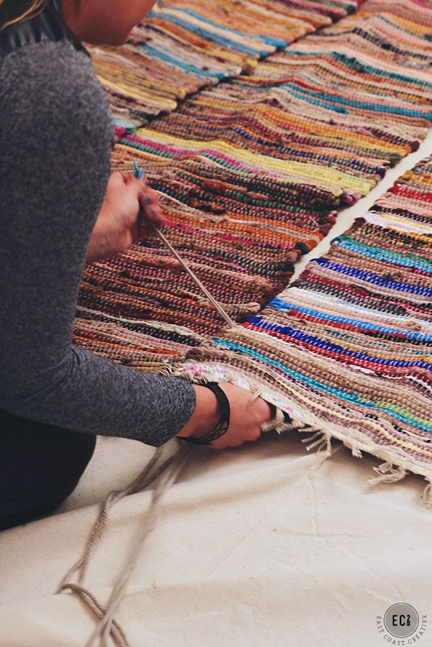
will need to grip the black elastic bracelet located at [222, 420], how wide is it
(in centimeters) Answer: 6 cm
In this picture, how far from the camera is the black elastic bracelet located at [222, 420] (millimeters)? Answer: 1373 mm from the camera.
